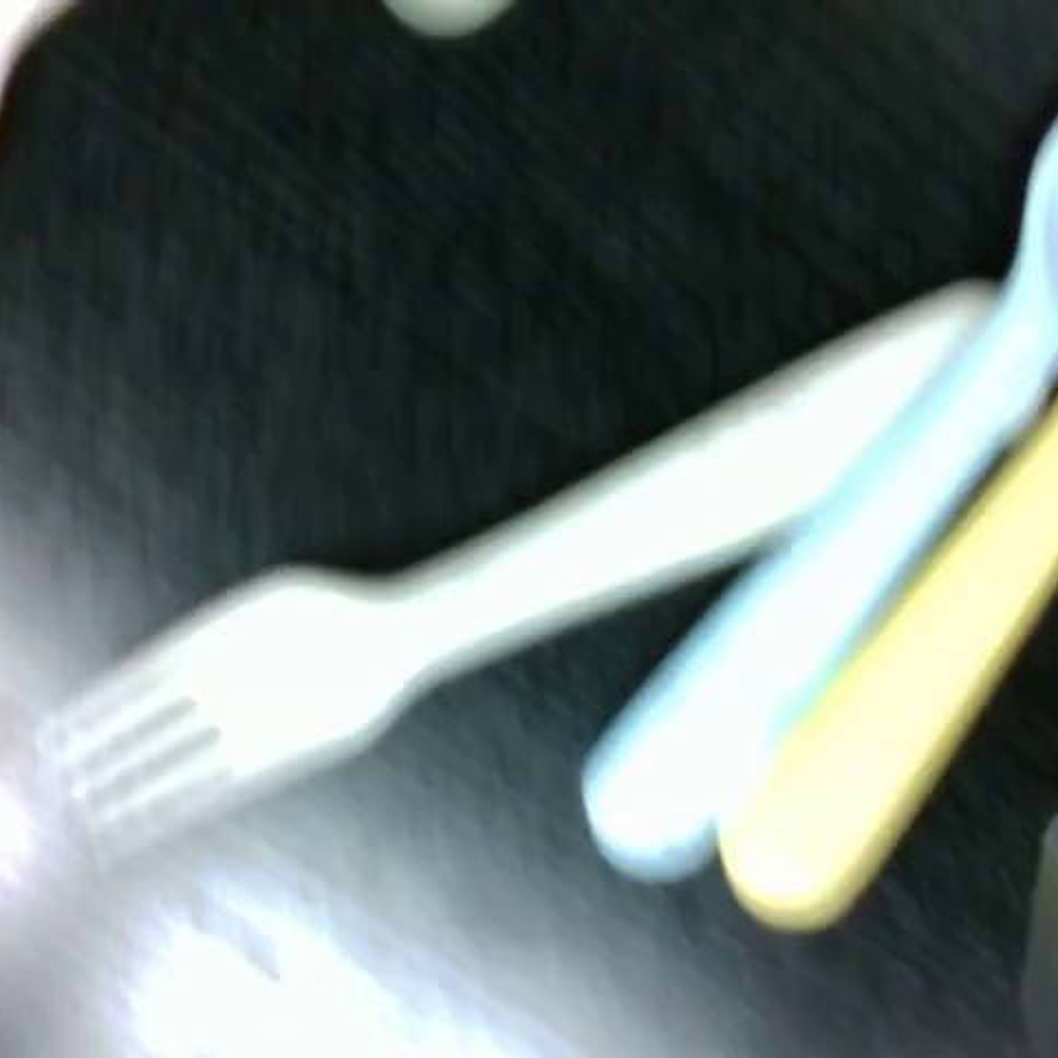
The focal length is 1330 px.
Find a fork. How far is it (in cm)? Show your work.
Pixel: (278, 682)
Edges: (61, 779), (921, 378)
Apparent span = √((921 - 61)² + (779 - 378)²) = 949 px
Real span ≈ 15.4 cm
Depth = focal length · real span / apparent span = 1330 · 15.4 / 949 = 21.6 cm
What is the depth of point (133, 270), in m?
0.205
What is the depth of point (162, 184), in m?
0.202
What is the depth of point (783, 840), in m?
0.217
